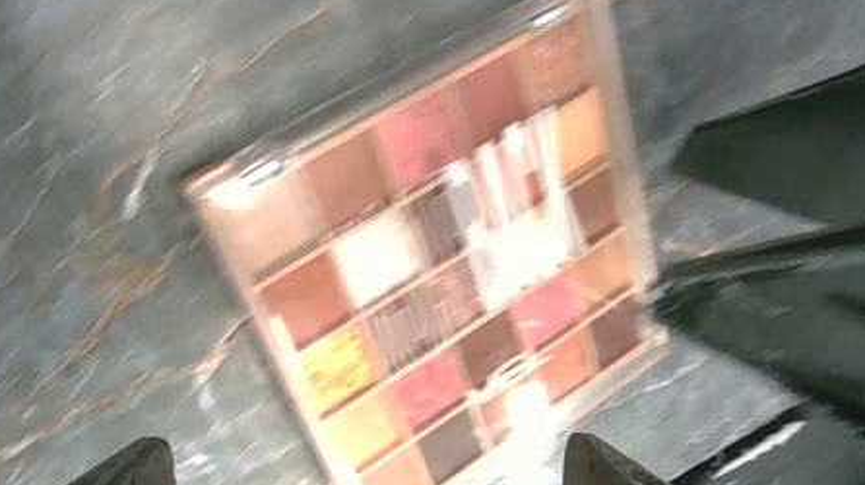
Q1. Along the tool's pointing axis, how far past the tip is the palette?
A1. Approximately 2.5 inches.

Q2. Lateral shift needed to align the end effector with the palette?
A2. 0.6 inches to the right.

